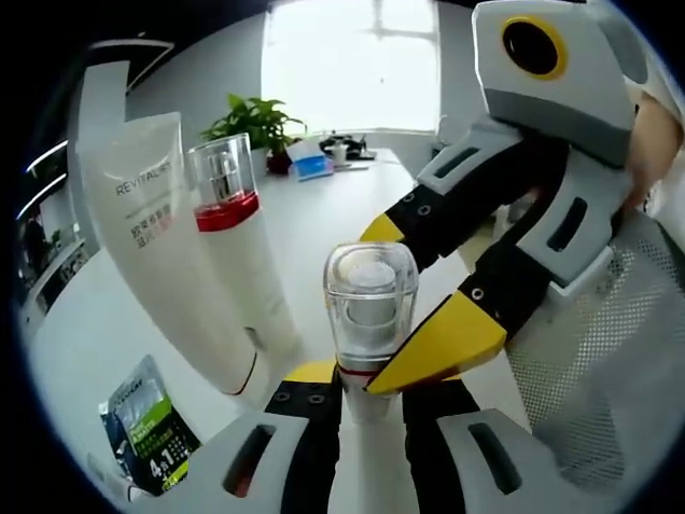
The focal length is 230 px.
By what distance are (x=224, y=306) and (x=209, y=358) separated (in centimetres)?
3.1

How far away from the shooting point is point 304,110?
6.201 ft

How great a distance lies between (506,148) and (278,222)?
15.96 inches

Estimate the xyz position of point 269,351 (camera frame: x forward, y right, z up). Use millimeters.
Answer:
(160, -58, -72)

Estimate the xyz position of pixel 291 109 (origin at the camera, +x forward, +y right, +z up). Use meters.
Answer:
(1.884, -0.541, 1.456)

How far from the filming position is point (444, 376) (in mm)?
57

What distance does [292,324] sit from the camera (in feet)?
0.604

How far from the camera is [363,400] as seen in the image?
87 millimetres

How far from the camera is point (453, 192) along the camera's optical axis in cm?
8.1

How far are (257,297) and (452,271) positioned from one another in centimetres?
22.5

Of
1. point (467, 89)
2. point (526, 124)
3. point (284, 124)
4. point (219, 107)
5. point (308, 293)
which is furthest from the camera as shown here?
point (219, 107)

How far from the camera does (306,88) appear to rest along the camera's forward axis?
1767 mm

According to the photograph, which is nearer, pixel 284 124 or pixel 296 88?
pixel 284 124

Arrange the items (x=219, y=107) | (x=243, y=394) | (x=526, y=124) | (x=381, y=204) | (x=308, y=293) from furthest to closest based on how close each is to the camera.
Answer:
(x=219, y=107) > (x=381, y=204) > (x=308, y=293) > (x=243, y=394) > (x=526, y=124)

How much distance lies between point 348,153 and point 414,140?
3.893 feet

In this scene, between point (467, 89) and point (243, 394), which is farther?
point (467, 89)

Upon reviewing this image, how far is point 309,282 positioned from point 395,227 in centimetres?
18.5

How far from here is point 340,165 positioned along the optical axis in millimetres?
918

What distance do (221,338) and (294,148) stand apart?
729 mm

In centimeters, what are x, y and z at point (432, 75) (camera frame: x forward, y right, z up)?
(157.8, 81.5, 178.8)

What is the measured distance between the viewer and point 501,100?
0.067 metres

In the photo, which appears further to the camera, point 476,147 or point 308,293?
point 308,293

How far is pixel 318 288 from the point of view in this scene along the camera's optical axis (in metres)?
0.253
